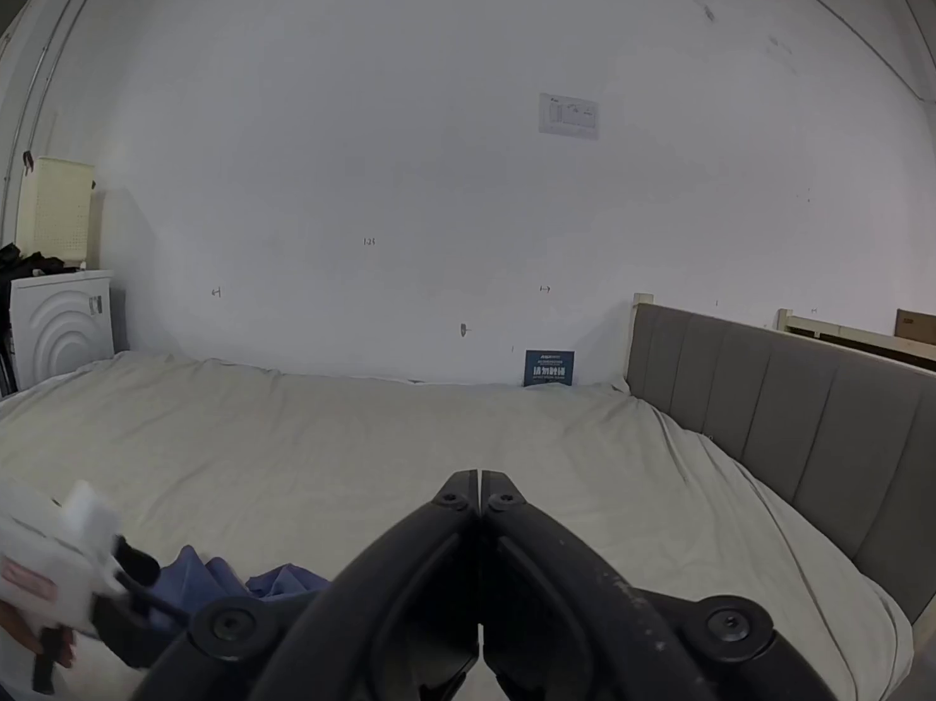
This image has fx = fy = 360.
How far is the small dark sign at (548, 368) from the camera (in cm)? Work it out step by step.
Real size ≈ 17.7 cm
Endpoints: (525, 368), (573, 368)
Apparent size = 573 - 525 = 48 px
Distance = focal length * real size / apparent size = 360 * 17.7 / 48 = 132.8 cm
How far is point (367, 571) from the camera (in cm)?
5.7
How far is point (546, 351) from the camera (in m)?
1.255
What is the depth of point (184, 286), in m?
1.125
